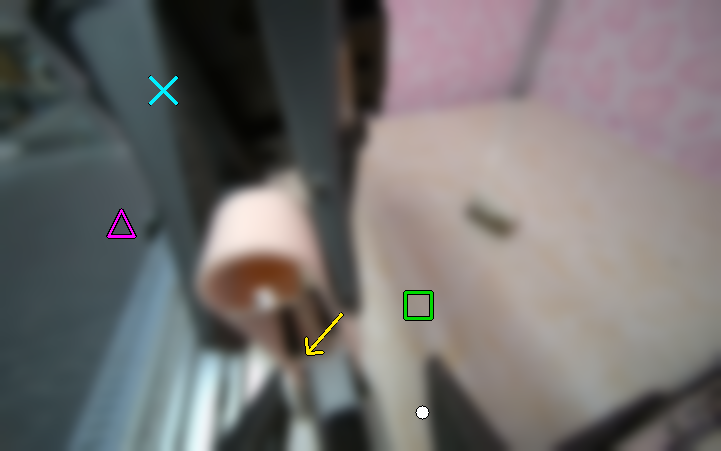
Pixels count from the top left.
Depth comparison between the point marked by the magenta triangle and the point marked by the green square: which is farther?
The point marked by the magenta triangle

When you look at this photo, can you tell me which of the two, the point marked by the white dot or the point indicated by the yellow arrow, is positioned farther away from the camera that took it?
The point marked by the white dot

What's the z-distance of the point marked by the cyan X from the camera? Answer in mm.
Roughly 55 mm

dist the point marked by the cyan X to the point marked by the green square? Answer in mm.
Roughly 265 mm

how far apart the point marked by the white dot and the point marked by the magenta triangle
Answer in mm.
Roughly 463 mm

